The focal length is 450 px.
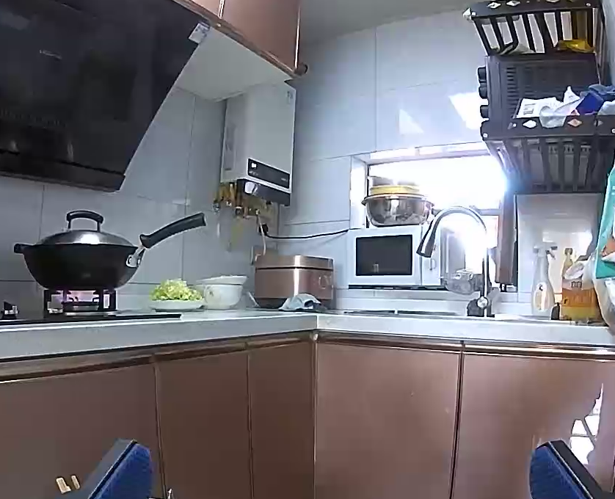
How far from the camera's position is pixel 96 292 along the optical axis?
1.017m

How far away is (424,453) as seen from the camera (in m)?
1.131

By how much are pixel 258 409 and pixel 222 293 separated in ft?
1.802

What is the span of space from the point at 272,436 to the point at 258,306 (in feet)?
2.405

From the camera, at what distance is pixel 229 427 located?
3.306 ft

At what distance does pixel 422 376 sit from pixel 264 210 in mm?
1142

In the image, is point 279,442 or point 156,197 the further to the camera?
point 156,197

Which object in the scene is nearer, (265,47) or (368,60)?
(265,47)

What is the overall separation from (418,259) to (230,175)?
2.681ft

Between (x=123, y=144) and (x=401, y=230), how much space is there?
110.4 cm

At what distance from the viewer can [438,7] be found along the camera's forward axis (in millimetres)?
1813

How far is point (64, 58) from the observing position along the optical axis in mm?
916

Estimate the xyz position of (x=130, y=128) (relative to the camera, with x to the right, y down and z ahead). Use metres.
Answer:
(-0.529, -0.375, 1.249)

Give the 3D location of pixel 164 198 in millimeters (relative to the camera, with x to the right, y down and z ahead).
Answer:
(-527, -197, 1602)

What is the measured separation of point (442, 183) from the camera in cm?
180.5

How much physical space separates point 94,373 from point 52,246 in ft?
1.168

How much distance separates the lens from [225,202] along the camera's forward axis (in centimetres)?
182.3

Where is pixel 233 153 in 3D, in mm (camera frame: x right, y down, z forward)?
(-302, -394, 1804)

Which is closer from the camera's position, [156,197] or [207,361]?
[207,361]

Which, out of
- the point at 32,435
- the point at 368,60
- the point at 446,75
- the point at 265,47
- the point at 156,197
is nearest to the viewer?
the point at 32,435

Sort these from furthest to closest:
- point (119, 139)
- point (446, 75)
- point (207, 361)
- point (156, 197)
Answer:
point (446, 75), point (156, 197), point (119, 139), point (207, 361)

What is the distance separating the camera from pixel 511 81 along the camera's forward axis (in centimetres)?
119.4

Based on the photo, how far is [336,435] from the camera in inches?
50.37
